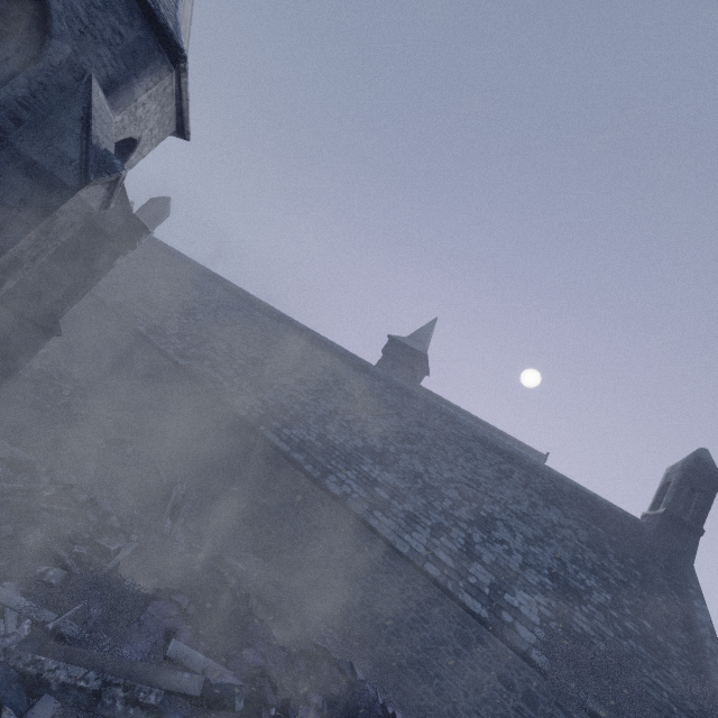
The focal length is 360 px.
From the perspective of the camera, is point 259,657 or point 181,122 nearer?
point 259,657

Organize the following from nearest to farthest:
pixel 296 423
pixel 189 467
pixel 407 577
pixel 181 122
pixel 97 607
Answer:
1. pixel 97 607
2. pixel 181 122
3. pixel 407 577
4. pixel 189 467
5. pixel 296 423

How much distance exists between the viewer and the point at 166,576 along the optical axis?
656cm

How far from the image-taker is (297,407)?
595 inches

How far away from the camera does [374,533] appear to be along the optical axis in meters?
10.8

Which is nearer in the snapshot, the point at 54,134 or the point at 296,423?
the point at 54,134

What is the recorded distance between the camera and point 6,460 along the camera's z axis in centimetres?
606

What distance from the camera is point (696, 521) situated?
44.9 ft

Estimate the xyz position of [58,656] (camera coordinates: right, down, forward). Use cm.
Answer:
(-347, 344, 415)

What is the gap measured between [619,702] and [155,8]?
16374mm

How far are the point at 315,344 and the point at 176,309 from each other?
8.08 metres

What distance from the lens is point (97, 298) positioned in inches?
744

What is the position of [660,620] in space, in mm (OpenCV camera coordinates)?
(8935, 7770, 10648)

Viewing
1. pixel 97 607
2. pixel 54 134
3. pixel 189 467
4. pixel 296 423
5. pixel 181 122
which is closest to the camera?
pixel 97 607

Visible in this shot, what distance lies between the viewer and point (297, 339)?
71.3 ft

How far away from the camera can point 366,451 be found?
45.3 feet

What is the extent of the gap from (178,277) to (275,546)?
20.3 m

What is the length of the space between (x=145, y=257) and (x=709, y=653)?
34.0 m

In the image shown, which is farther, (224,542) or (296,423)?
(296,423)

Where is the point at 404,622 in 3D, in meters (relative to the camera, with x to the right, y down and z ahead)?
(1.23, 7.15, 9.76)

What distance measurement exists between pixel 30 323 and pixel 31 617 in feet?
19.2

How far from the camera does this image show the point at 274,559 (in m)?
11.2

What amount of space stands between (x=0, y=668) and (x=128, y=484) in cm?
600
